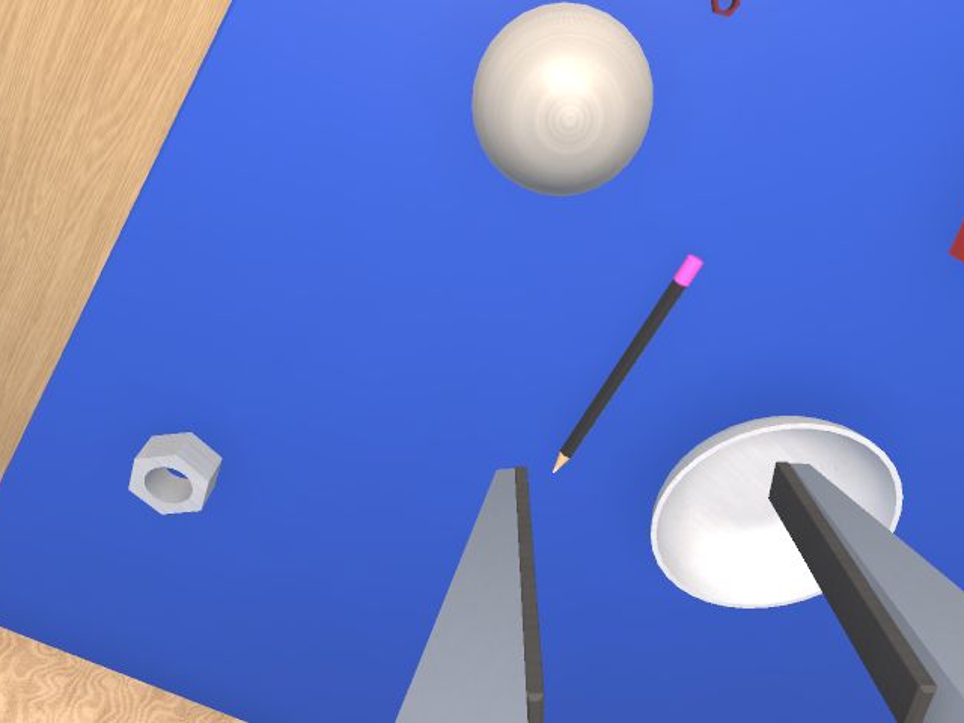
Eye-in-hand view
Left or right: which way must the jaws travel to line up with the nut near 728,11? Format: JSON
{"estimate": "right"}
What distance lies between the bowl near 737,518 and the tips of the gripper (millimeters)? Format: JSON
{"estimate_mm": 332}
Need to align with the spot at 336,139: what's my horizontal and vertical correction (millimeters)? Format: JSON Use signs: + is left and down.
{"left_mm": 88, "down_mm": -10}
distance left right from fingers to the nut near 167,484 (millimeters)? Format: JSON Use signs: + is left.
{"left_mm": 203}
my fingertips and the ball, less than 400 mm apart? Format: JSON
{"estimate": true}
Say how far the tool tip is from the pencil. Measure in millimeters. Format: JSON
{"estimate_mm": 246}
